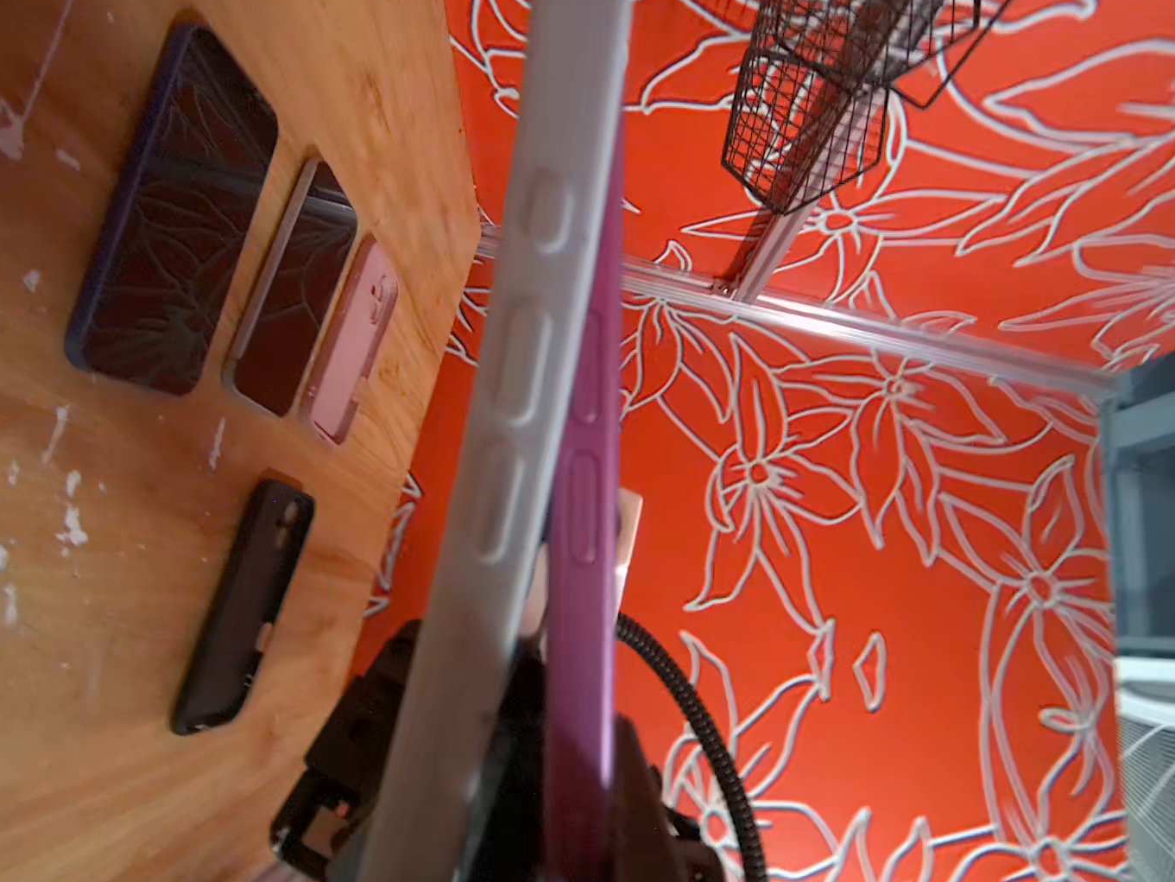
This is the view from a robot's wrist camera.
relative to the dark phone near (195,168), is the phone case near (350,352) down or up in the photo
down

Along the camera's depth axis, is the phone case near (350,352) closer or farther than the dark phone?
farther

Does the dark phone have to shift right or left so it's in the horizontal middle of the photo?
right

